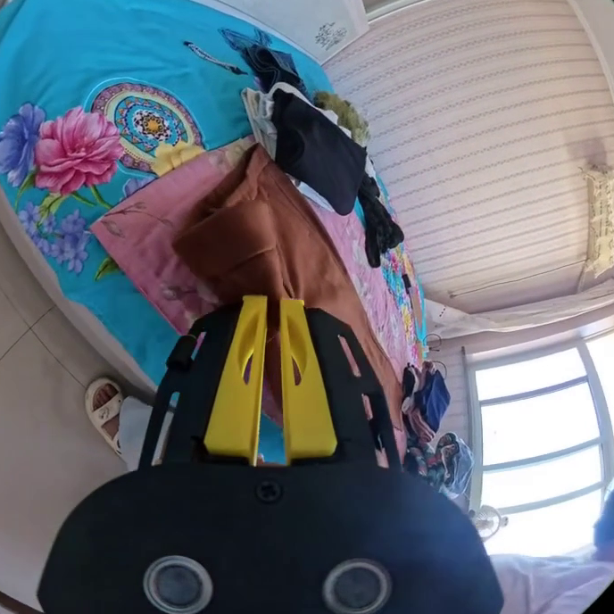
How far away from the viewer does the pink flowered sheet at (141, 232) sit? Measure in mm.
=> 266 millimetres
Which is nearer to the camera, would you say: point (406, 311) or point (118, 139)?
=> point (118, 139)
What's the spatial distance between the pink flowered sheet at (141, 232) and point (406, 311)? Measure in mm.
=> 1661 millimetres
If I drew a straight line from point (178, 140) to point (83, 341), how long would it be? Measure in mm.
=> 675 millimetres
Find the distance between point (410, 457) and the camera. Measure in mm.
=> 1094 millimetres
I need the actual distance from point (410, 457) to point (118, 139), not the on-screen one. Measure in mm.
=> 1532 millimetres
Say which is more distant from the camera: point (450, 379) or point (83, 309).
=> point (450, 379)
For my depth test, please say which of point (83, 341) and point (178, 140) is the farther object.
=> point (83, 341)
